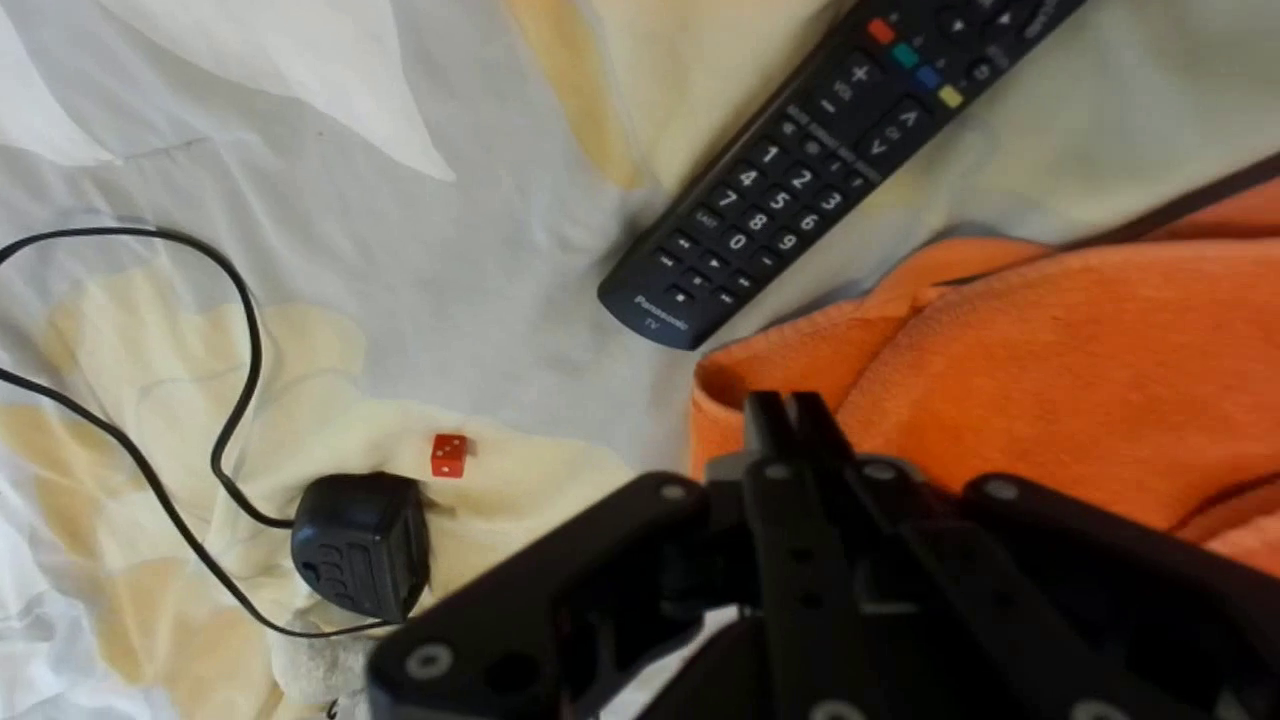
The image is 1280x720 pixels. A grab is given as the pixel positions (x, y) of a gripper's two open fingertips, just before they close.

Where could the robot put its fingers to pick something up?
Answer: [[418, 448], [489, 459]]

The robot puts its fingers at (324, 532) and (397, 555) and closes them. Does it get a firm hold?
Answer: No

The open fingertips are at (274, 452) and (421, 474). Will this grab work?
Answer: No

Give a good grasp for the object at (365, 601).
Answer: [[288, 502], [429, 583]]

